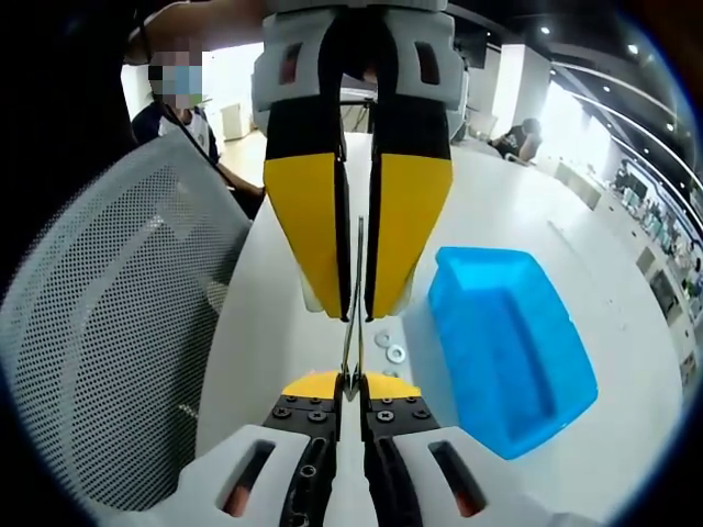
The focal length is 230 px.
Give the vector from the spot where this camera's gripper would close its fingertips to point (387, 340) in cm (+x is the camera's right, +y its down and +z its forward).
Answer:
(2.3, -0.3, 5.3)

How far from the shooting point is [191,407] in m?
0.140

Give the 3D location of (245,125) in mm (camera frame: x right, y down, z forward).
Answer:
(-1866, -2463, 3143)

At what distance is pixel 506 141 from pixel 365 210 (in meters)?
2.234

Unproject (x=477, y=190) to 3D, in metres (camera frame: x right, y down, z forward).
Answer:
(0.256, -0.161, 0.413)

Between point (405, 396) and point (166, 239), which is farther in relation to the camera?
point (166, 239)

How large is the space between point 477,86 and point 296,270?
4195mm

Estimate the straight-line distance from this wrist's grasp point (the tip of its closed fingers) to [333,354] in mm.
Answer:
47

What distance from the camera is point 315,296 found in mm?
66

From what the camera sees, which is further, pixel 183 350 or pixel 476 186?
pixel 476 186

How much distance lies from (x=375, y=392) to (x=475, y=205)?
37.8 centimetres

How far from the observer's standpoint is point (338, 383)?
9.5cm

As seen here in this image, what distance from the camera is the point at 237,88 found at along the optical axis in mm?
2708

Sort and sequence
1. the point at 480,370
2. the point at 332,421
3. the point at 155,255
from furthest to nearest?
the point at 155,255 → the point at 480,370 → the point at 332,421

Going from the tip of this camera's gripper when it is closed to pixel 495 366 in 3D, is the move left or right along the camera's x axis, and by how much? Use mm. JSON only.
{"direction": "right", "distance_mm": 118}

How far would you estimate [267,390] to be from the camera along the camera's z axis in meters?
0.142

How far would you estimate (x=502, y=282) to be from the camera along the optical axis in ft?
0.697

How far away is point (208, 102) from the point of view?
100.05 inches

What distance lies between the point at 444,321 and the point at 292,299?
13.1 cm

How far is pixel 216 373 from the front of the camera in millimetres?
143

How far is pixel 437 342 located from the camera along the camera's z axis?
17.9 cm

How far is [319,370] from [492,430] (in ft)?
0.413

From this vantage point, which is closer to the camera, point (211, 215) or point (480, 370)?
point (480, 370)

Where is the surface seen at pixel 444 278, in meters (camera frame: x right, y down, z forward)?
(0.071, 0.008, 0.173)

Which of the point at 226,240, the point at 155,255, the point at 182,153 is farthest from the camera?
the point at 226,240

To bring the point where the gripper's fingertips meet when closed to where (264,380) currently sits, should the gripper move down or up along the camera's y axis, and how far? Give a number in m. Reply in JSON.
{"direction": "down", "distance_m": 0.020}

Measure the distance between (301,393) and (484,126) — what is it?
370.6 cm
